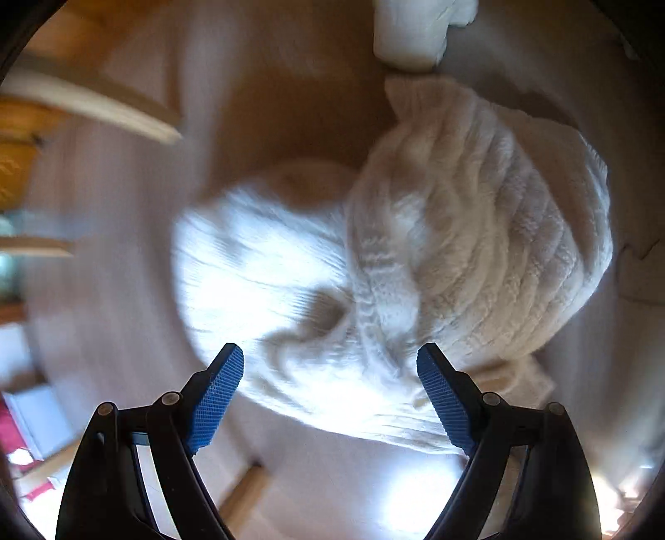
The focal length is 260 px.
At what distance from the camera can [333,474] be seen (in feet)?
0.77

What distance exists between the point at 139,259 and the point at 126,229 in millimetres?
42

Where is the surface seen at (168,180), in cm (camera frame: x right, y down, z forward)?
(-16.0, -9.6, 20.9)

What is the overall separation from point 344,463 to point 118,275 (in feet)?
1.16

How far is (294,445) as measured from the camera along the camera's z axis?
23.7cm

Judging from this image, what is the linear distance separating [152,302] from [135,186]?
0.450 ft

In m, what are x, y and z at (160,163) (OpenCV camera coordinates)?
(-0.176, -0.119, 0.208)

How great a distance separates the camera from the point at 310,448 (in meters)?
0.23

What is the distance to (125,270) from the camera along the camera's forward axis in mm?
242

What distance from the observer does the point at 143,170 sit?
21.4cm

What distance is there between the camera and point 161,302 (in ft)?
0.80

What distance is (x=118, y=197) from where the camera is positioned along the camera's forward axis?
223 millimetres

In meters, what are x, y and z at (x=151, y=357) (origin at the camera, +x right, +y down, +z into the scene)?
(-0.232, 0.106, 0.266)

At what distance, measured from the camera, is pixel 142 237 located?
22.9cm

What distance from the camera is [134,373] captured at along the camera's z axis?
275 millimetres
